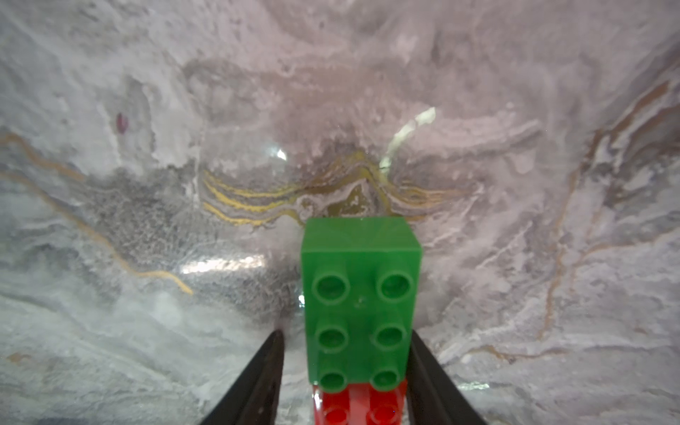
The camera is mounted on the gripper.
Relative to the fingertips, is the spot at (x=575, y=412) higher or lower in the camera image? lower
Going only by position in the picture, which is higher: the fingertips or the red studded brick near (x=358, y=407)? the fingertips
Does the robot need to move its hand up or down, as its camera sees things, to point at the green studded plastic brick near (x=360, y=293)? up
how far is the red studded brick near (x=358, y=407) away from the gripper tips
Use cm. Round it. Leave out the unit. 2
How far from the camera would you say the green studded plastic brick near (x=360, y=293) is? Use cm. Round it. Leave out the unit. 7
